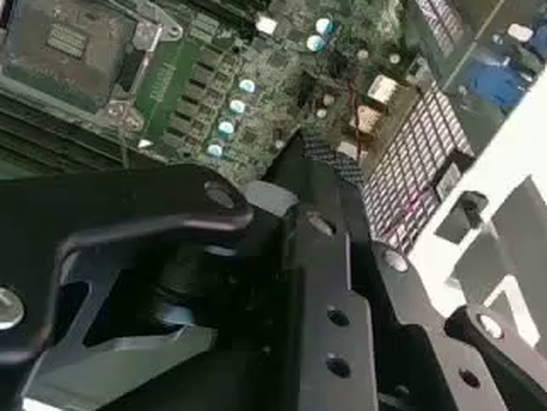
Measure how much further back the surface at [457, 89] is relative to the surface at [273, 321]. Answer in cm. Answer: 13.7
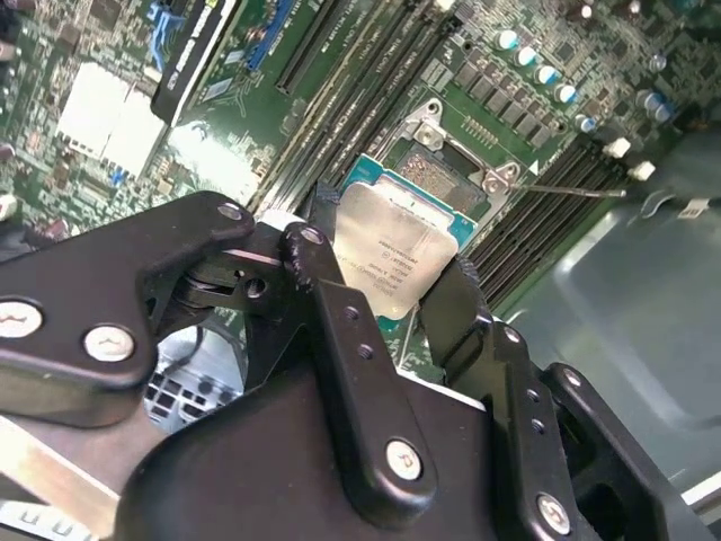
Measure how much further back the surface at [629, 81] is relative to the surface at [416, 517]. Answer in cm. Answer: 16.5
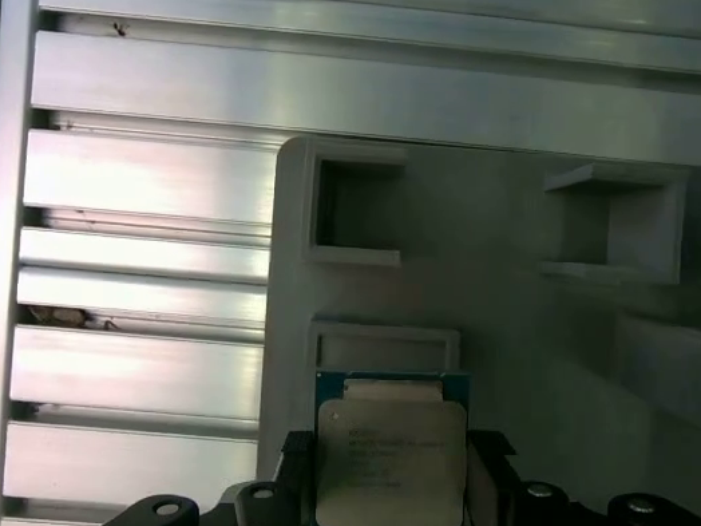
Measure how much further back the surface at [379, 190] is relative to the surface at [375, 506]. Answer in cm. Answer: 5.7
